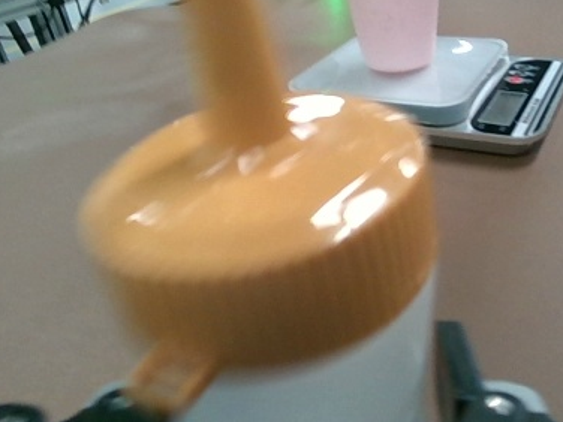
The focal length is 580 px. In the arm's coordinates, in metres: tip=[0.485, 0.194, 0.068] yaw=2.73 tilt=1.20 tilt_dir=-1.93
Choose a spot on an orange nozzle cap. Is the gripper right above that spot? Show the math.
Orange nozzle cap: pixel (261, 210)
Where the gripper would land: below the image
Offset right in the image: about 0.004 m
Offset up in the image: about -0.045 m, ignoring height (the point only appears above the landing spot because of the viewpoint)
Image right, in the arm's axes = (cos(yaw), sin(yaw)) = (cos(2.73), sin(2.73)) = (-0.916, 0.400)
Image up, in the arm's axes = (-sin(yaw), cos(yaw)) = (-0.400, -0.916)
Move = offset right * image right + offset up * image up = 0.004 * (-0.916, 0.400) + (-0.045) * (-0.400, -0.916) = (0.014, 0.043) m
Goal = tip + move = (0.485, 0.194) + (0.014, 0.043) = (0.499, 0.237) m
Length of the move = sqrt(0.014^2 + 0.043^2) = 0.045 m
Lined up (within 0.02 m)? 0.045 >= 0.02, so no
